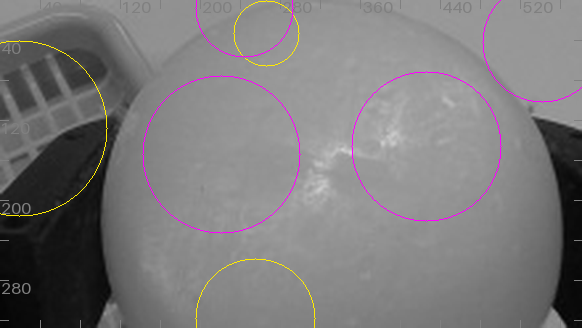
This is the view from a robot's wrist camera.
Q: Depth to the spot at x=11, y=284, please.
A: 7 cm
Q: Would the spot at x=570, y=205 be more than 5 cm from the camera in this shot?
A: yes
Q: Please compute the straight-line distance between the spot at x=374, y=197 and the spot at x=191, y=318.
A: 3 cm
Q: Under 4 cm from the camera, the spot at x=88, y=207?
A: no
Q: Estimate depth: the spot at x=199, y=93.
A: 8 cm
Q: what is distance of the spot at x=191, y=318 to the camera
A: 7 cm
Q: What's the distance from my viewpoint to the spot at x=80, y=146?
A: 8 cm
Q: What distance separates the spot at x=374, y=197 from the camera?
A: 7 cm
